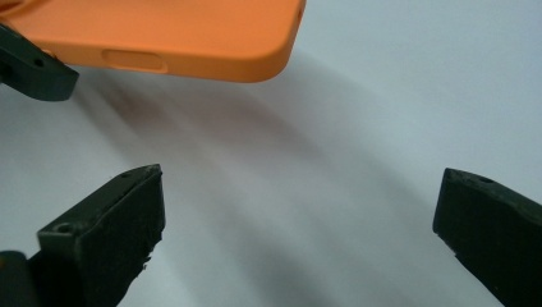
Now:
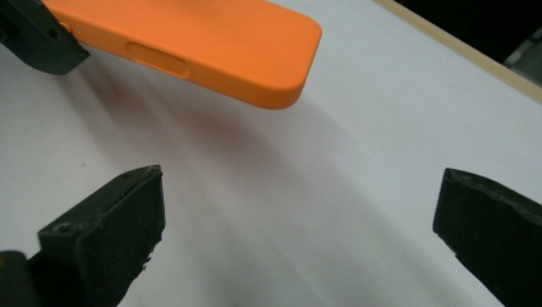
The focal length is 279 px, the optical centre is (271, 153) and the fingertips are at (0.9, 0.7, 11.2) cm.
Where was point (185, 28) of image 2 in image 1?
[158, 25]
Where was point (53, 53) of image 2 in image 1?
[46, 81]
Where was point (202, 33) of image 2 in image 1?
[175, 26]
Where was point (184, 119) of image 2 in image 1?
[197, 115]
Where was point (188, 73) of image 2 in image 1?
[166, 66]
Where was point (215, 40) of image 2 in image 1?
[188, 29]
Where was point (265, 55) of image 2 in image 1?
[240, 31]
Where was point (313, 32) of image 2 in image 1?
out of view
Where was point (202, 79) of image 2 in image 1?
[179, 69]
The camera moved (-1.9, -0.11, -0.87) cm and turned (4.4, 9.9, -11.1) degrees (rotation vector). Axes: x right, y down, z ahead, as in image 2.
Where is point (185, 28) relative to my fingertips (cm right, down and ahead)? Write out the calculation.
In image 1: (158, 25)
Lens distortion: small
Corrected for the turn = (158, 25) rotated by (-4.4, -9.9, 11.1) degrees = (130, 16)
Shift in x = 130 - 185 = -55 px
Pixels from centre = 130 - 271 = -141 px
Depth = (focal length * move right - pixels from centre * move ahead) / shift = (279 * (-1.9) - (-141) * (-0.87)) / (-55) = (-530.1 - 122.67) / (-55) = -652.77 / (-55) = 11.9 cm
Right of the camera = (x - centre x) * depth / focal length = (185 - 271) * 11.9 / 279 = -3.7 cm
Down from the camera = (y - centre y) * depth / focal length = (28 - 153) * 11.9 / 279 = -5.3 cm
From the fingertips = (right, down, depth) - fingertips = (-3.7, -5.3, 11.9) - (0.9, 0.7, 11.2) = (-4.6, -6.0, 0.7) cm
Between the fingers? no
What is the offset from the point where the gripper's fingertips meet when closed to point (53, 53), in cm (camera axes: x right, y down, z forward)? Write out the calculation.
In image 1: (46, 81)
Lens distortion: small
Corrected for the turn = (46, 81) rotated by (-4.4, -9.9, 11.1) degrees = (-19, 40)
Shift in x = -19 - 53 = -72 px
Pixels from centre = -19 - 271 = -290 px
Depth = (focal length * move right - pixels from centre * move ahead) / shift = (279 * (-1.9) - (-290) * (-0.87)) / (-72) = (-530.1 - 252.3) / (-72) = -782.4 / (-72) = 10.9 cm
Right of the camera = (x - centre x) * depth / focal length = (53 - 271) * 10.9 / 279 = -8.5 cm
Down from the camera = (y - centre y) * depth / focal length = (53 - 153) * 10.9 / 279 = -3.9 cm
From the fingertips = (right, down, depth) - fingertips = (-8.5, -3.9, 10.9) - (0.9, 0.7, 11.2) = (-9.4, -4.6, -0.3) cm
Between the fingers? no
